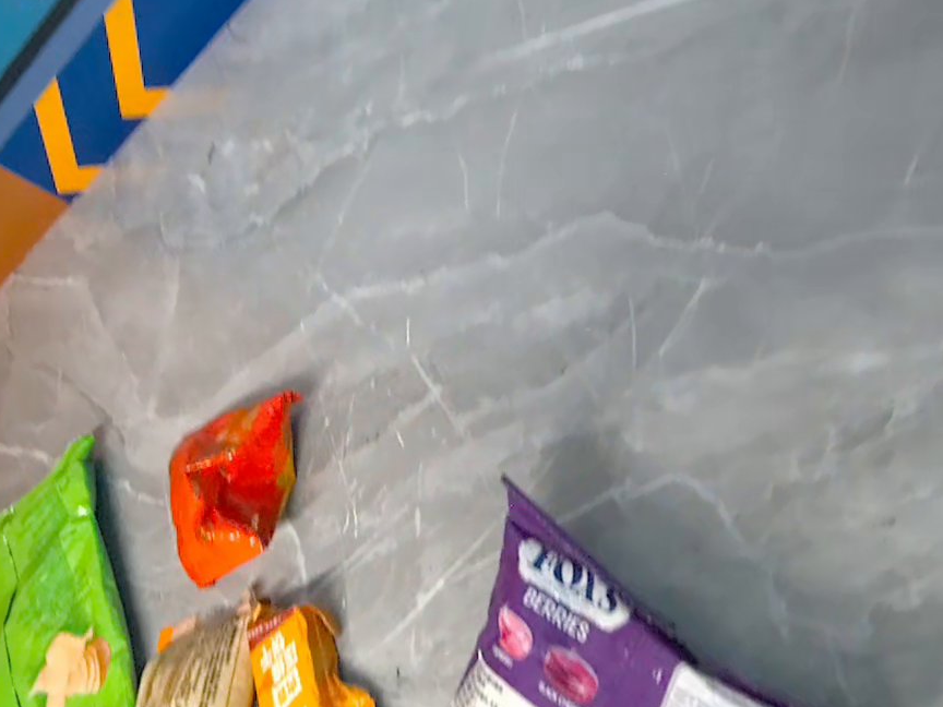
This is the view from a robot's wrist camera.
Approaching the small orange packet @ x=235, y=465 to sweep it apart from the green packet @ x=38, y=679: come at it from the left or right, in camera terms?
left
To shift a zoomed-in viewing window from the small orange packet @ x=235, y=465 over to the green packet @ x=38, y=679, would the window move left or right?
left
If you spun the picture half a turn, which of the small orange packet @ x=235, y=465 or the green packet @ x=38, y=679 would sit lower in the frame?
the small orange packet
